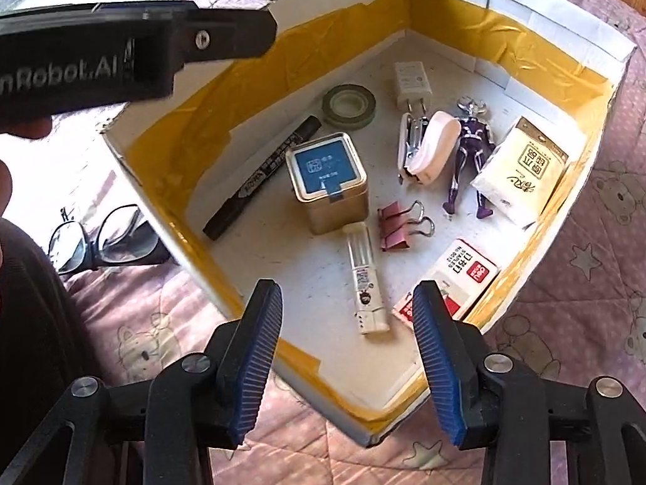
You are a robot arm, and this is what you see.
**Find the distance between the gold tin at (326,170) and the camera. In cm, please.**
25.8 cm

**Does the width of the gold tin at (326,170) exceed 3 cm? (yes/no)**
yes

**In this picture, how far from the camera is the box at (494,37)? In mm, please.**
312 mm

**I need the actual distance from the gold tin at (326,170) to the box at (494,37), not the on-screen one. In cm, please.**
20.0 cm

